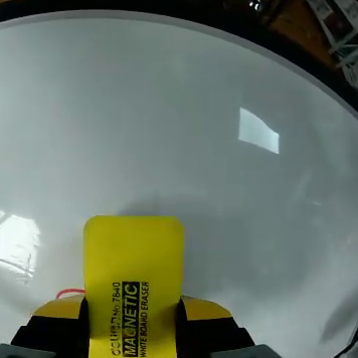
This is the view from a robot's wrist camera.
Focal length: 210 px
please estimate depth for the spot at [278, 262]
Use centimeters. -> The camera is 15.2 centimeters from the spot at [278, 262].
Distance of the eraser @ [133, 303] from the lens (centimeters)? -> Around 8.1 centimeters.
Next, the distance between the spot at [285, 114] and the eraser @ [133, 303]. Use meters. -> That's roughly 0.190 meters.
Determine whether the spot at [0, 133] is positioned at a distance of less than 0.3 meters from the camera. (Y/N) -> Y
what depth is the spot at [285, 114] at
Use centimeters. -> It's 17.3 centimeters away.
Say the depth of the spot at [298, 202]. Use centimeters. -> Estimated at 16.3 centimeters.
